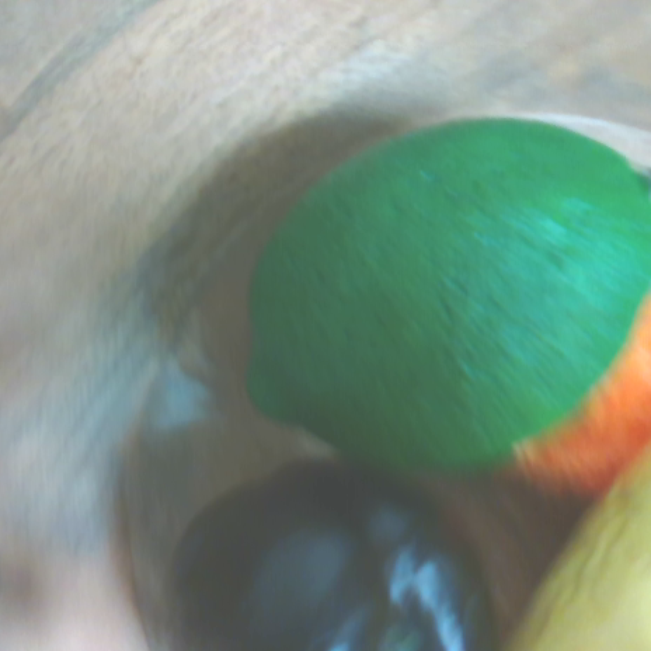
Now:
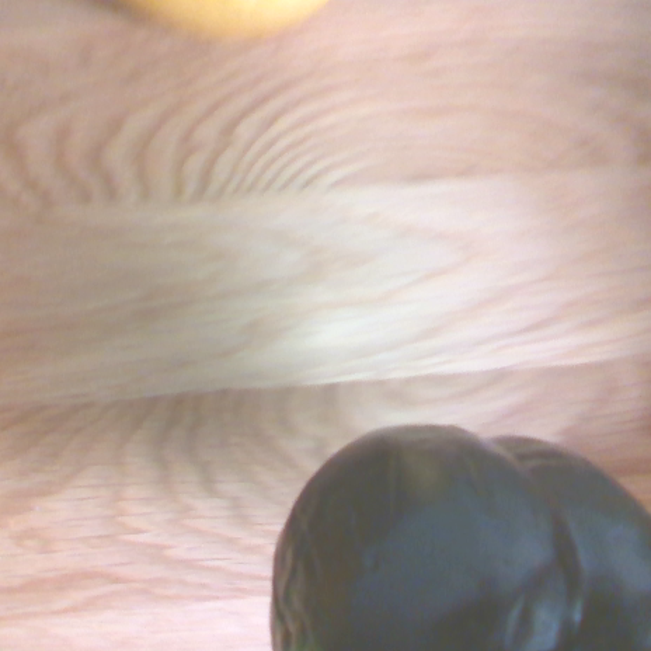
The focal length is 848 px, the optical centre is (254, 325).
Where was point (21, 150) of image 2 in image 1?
out of view
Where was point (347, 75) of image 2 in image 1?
out of view
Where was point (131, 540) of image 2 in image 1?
out of view
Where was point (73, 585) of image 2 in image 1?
out of view
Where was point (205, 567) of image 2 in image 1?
out of view
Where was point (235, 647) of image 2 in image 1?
out of view
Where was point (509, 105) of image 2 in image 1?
out of view
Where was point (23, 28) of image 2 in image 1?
out of view
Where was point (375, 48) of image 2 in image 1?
out of view
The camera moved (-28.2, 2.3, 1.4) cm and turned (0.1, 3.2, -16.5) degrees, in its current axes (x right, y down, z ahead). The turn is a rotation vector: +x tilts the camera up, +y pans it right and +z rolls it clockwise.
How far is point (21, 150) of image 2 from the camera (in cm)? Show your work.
In image 1: out of view, so can't triangulate
Depth by eye: about 22.0 cm
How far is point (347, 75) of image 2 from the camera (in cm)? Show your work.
In image 1: out of view, so can't triangulate
Depth by eye: about 22.2 cm
